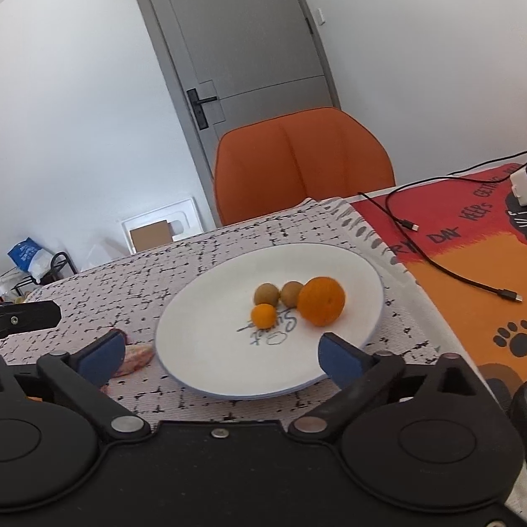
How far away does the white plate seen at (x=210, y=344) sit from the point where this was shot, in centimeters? 29.0
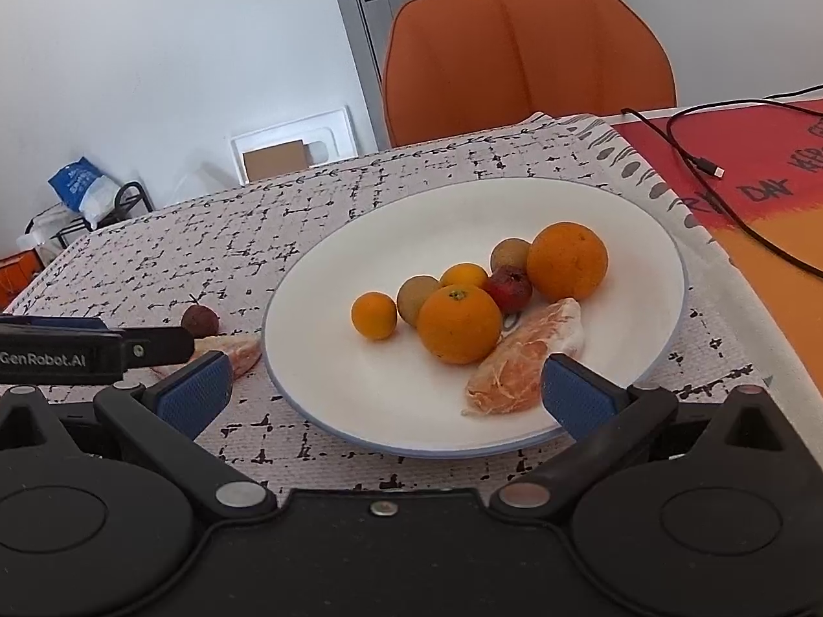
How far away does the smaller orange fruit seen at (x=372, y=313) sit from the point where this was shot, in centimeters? 24.6
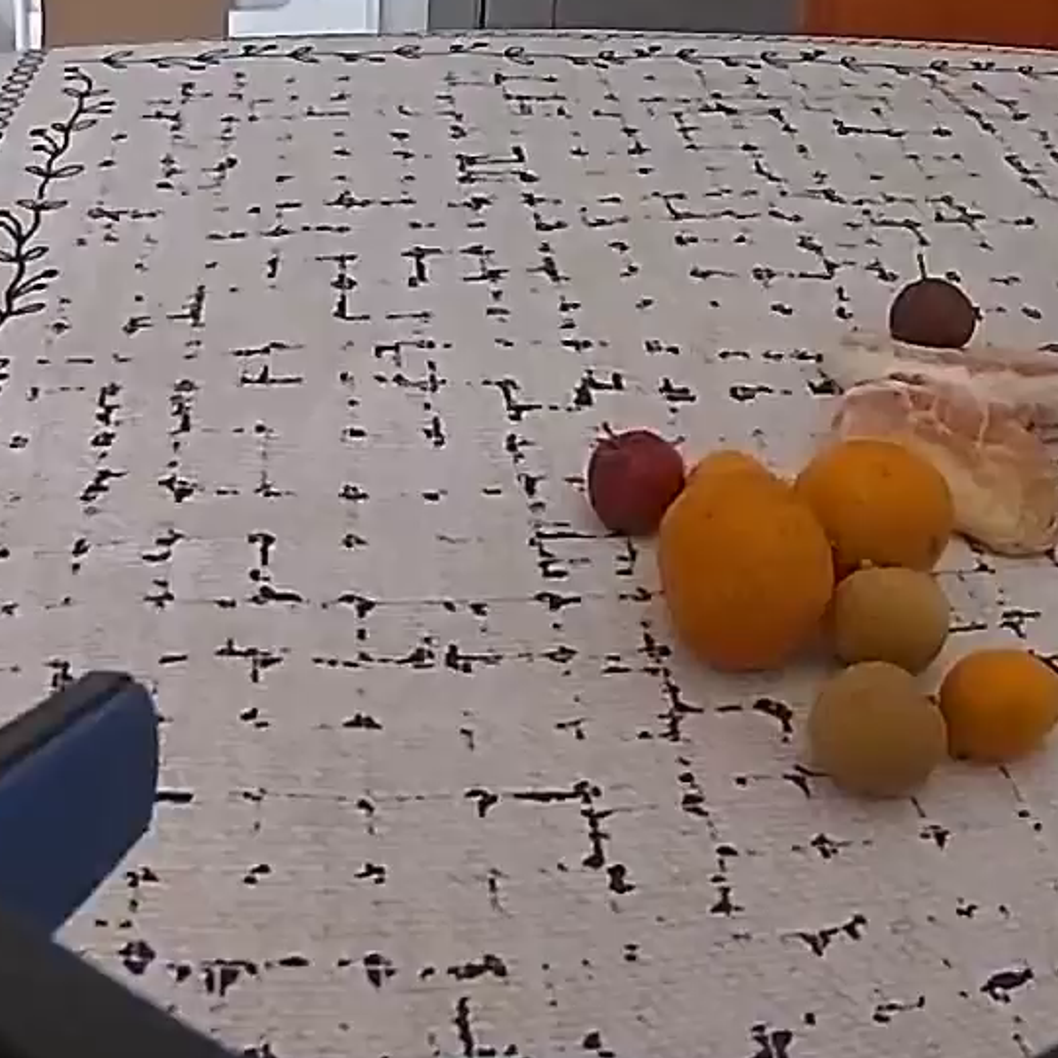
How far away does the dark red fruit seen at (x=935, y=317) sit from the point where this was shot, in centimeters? 43.7
